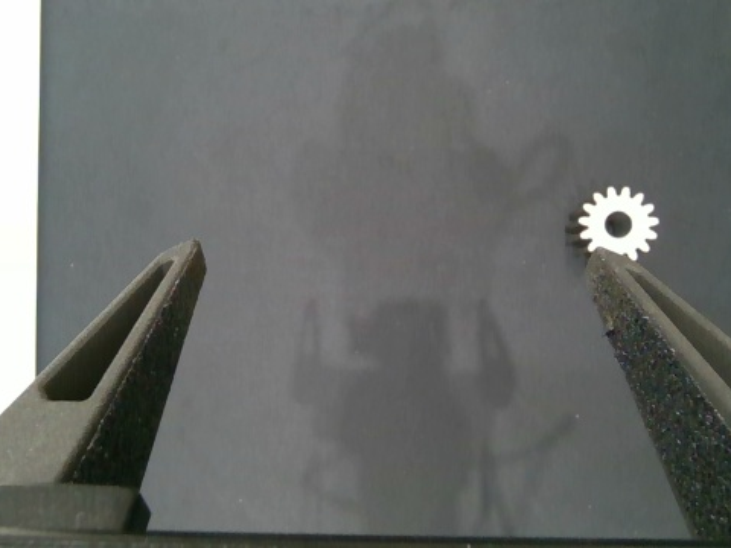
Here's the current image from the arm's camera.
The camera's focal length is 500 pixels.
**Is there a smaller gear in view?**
yes

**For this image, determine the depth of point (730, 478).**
76 millimeters

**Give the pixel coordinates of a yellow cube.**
yellow cube not found

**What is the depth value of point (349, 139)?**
316 millimeters

